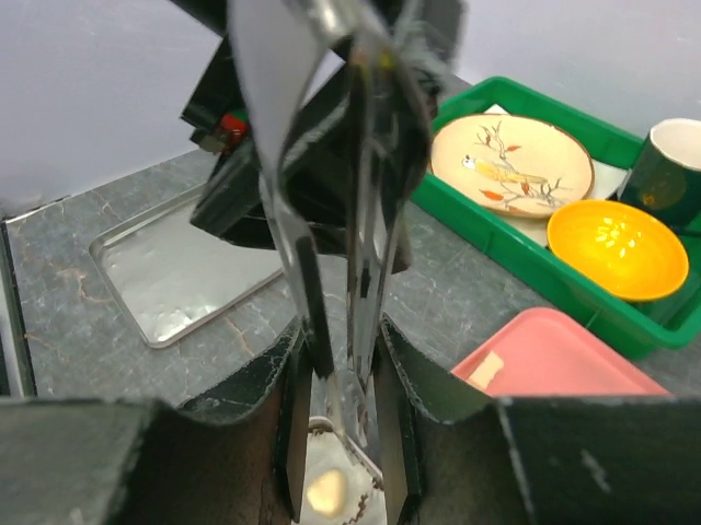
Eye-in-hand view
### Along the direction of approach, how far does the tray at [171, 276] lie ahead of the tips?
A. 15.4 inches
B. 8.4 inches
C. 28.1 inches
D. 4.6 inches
B. 8.4 inches

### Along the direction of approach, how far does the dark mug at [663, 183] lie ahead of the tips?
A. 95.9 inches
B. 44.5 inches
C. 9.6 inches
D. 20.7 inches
C. 9.6 inches

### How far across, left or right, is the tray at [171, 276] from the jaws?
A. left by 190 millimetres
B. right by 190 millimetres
A. left by 190 millimetres

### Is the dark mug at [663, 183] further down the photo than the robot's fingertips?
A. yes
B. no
B. no

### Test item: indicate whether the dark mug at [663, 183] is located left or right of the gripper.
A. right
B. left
A. right

